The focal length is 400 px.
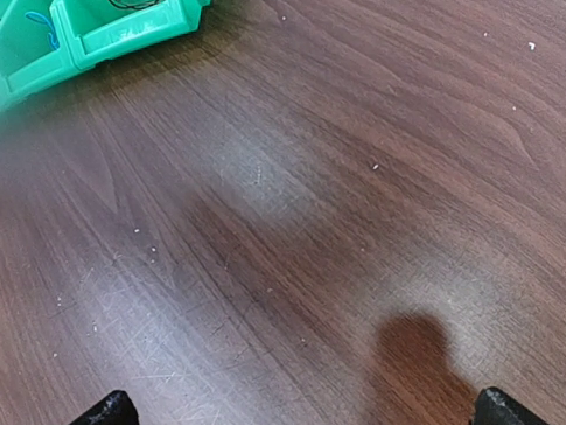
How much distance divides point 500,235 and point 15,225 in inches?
15.29

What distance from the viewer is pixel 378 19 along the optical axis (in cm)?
25.1

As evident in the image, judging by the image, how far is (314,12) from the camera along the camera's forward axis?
0.895 ft

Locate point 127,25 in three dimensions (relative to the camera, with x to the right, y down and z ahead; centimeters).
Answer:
(-12.8, -15.2, 28.3)

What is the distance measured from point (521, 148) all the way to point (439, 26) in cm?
10.4

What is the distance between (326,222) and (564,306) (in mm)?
135

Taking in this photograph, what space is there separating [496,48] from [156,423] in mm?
316

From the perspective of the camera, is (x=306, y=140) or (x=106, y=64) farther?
(x=106, y=64)

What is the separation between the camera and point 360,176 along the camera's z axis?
0.715ft

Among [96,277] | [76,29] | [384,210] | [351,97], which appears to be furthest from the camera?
[76,29]

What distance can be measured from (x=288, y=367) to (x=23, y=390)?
0.764 feet

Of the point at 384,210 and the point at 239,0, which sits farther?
the point at 239,0

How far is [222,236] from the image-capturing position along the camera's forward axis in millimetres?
235

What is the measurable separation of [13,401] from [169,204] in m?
0.225

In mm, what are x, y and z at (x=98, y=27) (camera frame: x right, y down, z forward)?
(-176, -173, 319)

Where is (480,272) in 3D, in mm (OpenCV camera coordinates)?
(98, 30, 179)

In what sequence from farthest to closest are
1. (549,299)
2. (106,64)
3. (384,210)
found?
1. (106,64)
2. (384,210)
3. (549,299)

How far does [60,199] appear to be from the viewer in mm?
302

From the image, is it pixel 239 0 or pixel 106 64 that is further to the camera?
pixel 106 64

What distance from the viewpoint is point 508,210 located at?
0.183 metres

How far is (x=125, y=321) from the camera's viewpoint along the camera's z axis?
0.240 metres

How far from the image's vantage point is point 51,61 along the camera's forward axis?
312 mm

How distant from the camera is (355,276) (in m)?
0.201
